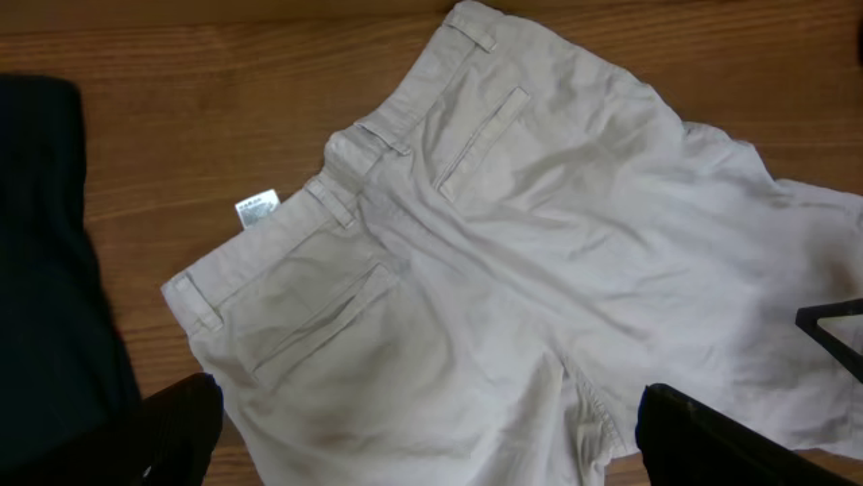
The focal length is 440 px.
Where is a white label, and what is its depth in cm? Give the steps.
Location: (256, 207)
Edge pixels: (238, 217), (277, 197)
Size in the image = √((277 - 238)² + (217 - 197)²) = 44 px
Actual size ≈ 3.8 cm
Distance = focal length · actual size / size in the image = 440 · 3.8 / 44 = 38.0 cm
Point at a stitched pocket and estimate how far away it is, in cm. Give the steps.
Location: (492, 127)
Edge pixels: (444, 195), (520, 88)
Size in the image = √((520 - 444)² + (195 - 88)²) = 131 px
Actual size ≈ 13.0 cm
Distance = focal length · actual size / size in the image = 440 · 13.0 / 131 = 43.7 cm
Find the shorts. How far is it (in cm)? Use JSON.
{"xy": [541, 251], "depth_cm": 41.2}
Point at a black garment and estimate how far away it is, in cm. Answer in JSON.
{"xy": [68, 378], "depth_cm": 34.6}
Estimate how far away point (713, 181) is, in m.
0.434
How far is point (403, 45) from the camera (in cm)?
42.0
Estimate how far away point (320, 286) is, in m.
0.391
